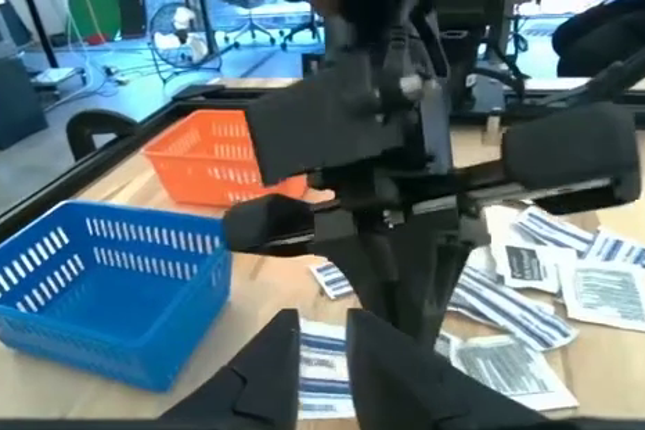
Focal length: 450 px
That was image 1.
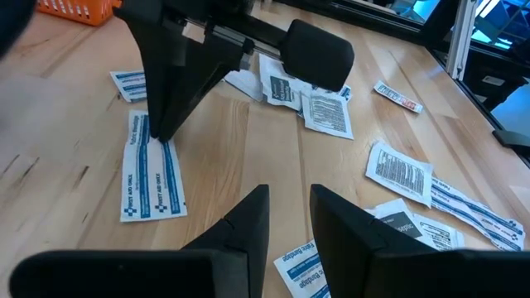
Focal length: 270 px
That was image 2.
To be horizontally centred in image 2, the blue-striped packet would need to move right.
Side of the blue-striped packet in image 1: right.
